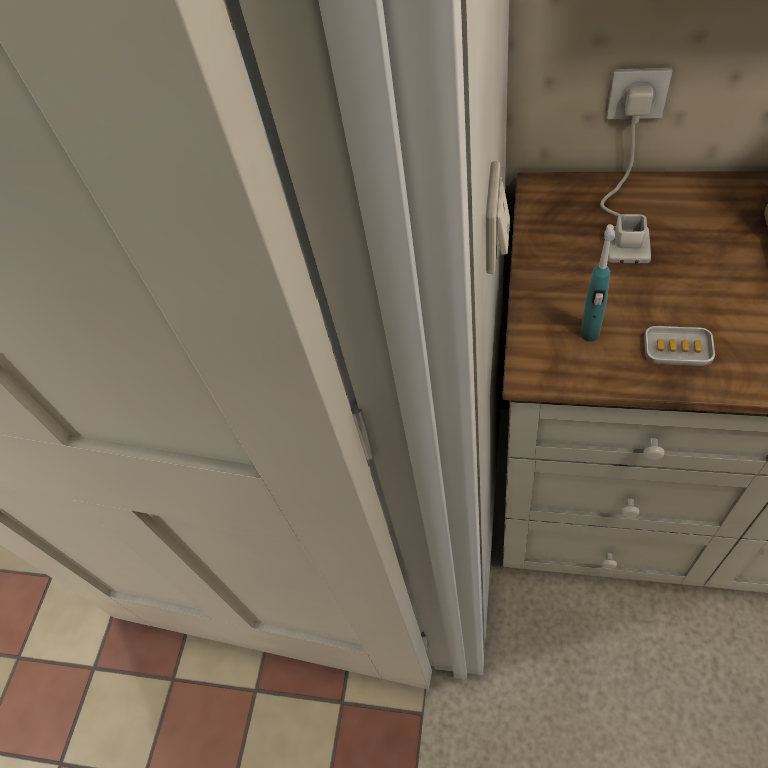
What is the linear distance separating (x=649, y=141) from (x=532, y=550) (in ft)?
2.784

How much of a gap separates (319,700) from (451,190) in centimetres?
140.4

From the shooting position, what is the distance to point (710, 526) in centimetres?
127.8

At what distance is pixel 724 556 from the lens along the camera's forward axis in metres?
1.380

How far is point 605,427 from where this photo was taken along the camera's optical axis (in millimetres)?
1064

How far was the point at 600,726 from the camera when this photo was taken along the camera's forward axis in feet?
4.772

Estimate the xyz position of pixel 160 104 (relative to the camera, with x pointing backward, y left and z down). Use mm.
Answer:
(-352, 112, -140)

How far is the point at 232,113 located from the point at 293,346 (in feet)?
0.608

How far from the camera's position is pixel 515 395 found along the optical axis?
0.993 m

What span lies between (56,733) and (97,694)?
0.111m

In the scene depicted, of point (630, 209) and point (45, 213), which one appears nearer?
point (45, 213)

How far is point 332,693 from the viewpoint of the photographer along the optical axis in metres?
1.555

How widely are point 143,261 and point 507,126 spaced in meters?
0.870

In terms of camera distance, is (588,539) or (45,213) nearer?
(45,213)

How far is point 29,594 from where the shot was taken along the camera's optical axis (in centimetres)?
177.7

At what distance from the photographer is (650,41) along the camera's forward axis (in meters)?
1.021

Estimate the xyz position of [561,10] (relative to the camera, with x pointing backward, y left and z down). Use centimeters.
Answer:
(-100.3, -25.3, -53.2)

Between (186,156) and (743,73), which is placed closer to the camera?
(186,156)

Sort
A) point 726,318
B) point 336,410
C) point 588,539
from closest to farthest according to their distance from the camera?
1. point 336,410
2. point 726,318
3. point 588,539

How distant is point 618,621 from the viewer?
1.565m

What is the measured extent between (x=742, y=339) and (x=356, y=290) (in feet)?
2.332

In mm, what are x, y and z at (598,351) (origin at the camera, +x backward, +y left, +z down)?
(-1012, -308, -47)

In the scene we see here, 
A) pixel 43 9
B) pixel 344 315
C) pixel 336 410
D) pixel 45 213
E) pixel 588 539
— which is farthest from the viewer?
pixel 588 539
